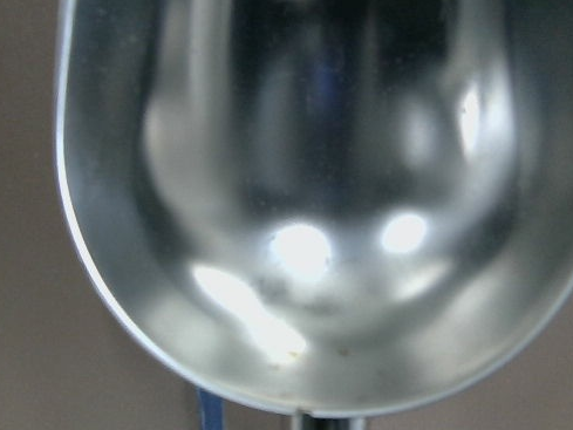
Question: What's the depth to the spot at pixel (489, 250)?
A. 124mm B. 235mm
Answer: A

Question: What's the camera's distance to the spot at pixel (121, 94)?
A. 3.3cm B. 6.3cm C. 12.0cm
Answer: C

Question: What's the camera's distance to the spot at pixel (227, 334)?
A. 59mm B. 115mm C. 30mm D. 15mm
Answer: B

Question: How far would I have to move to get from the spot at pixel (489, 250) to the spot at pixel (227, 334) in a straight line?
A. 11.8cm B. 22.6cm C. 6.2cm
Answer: C

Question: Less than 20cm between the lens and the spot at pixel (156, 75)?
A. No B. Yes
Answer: B

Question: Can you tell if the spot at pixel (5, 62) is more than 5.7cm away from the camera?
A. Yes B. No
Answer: A

